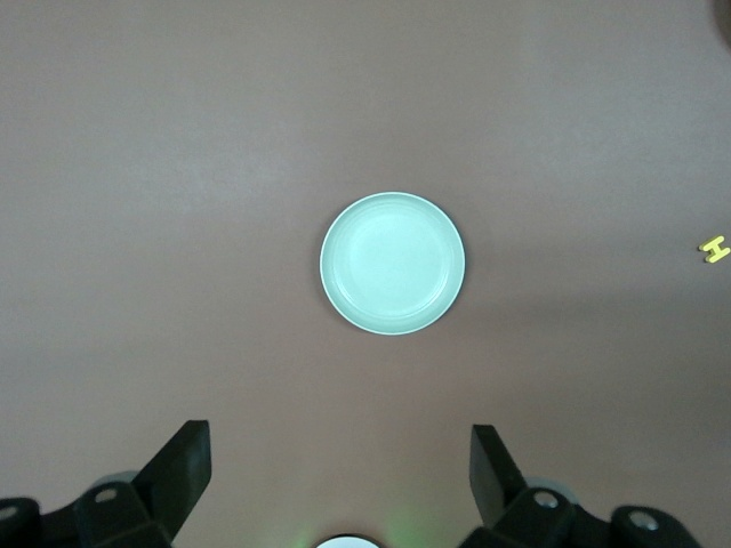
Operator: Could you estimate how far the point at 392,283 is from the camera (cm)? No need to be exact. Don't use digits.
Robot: Sixty-four centimetres
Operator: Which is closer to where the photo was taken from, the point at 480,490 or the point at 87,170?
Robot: The point at 480,490
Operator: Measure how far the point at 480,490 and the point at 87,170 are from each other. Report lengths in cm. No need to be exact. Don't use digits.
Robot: Sixty-eight centimetres
